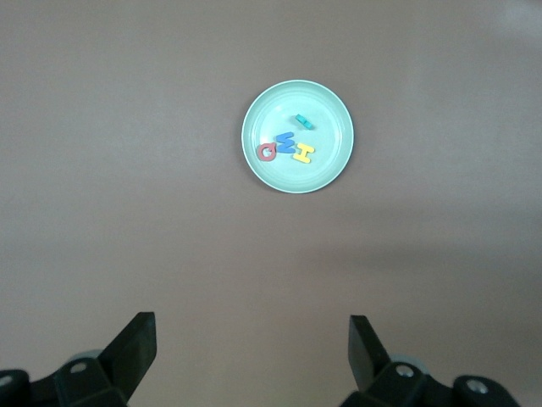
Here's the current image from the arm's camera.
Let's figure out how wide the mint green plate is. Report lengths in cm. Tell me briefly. Just about 19.9 centimeters.
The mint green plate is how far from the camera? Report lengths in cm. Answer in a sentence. It's 60.2 centimeters away.
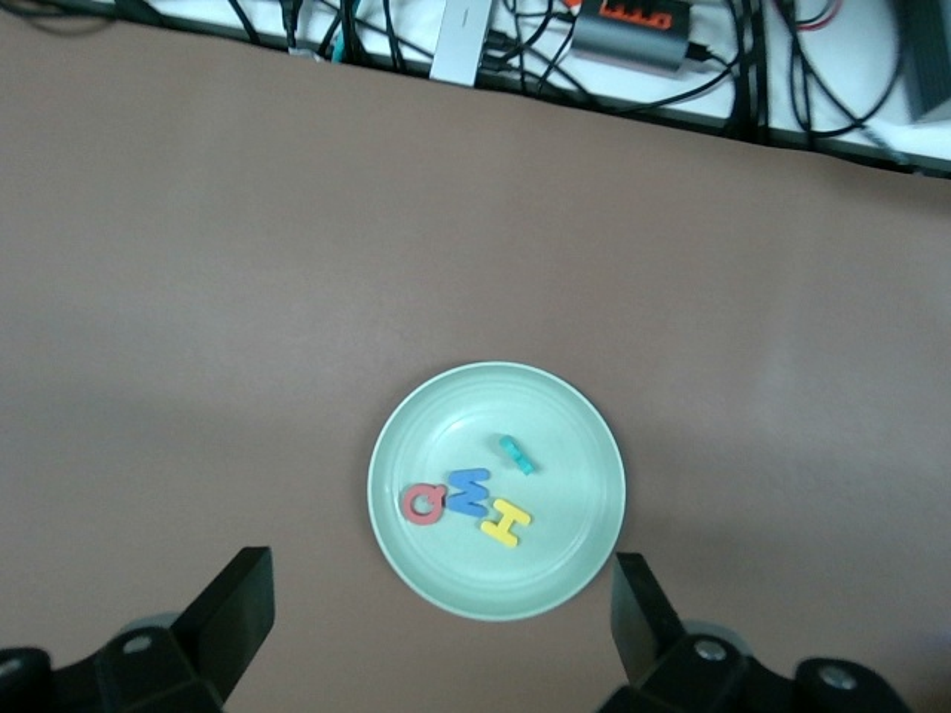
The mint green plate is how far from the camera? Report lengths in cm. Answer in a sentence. It's 47.1 centimeters away.
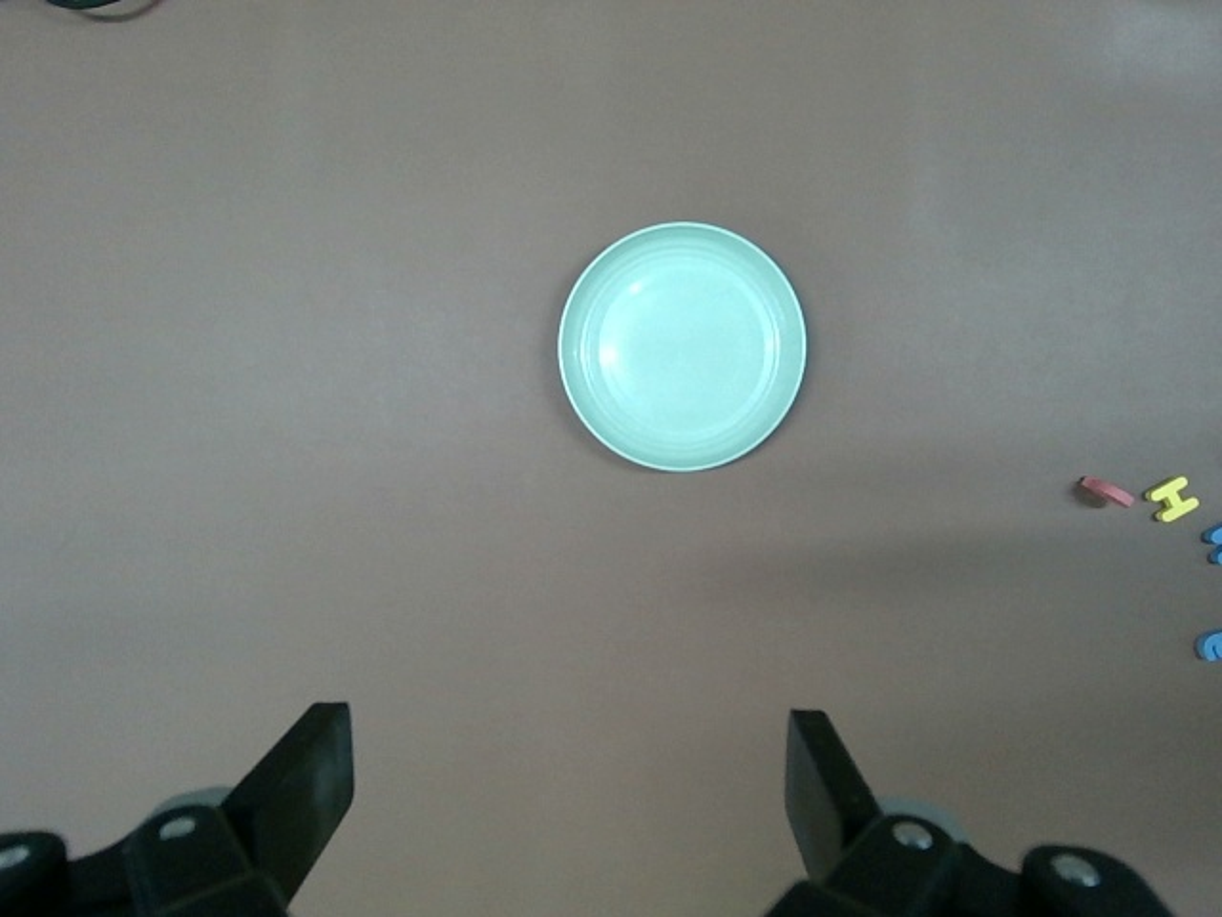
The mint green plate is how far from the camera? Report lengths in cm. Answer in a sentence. It's 61.8 centimeters away.
